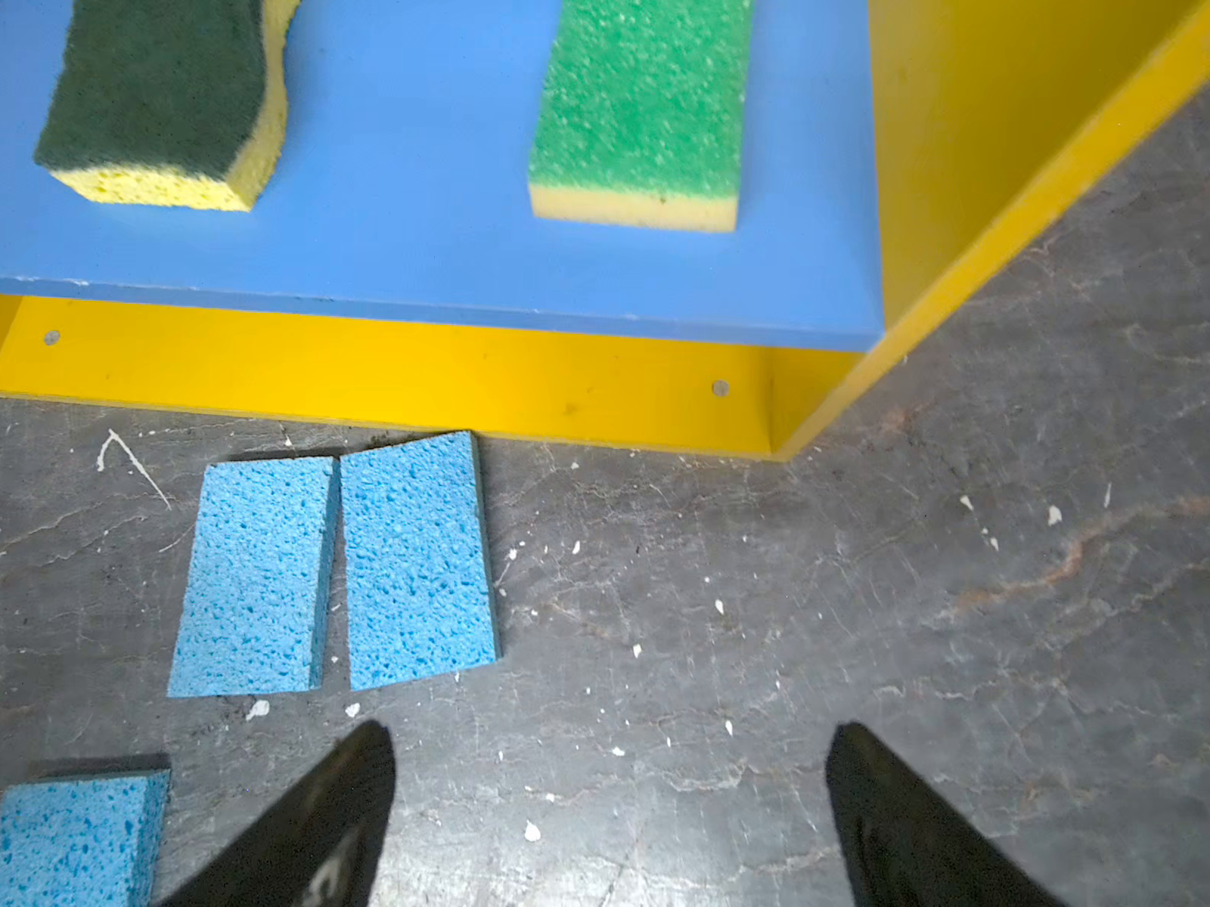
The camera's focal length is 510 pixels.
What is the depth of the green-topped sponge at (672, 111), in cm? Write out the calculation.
Actual size ~ 6.5 cm
Endpoints: (542, 102), (743, 117)
Size in pixels = sqrt((743 - 542)**2 + (117 - 102)**2) = 202 px
Depth = focal length * actual size / size in pixels = 510 * 6.5 / 202 = 16.4 cm
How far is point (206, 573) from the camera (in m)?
0.28
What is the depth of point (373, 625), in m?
0.27
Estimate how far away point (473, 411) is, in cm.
30.3
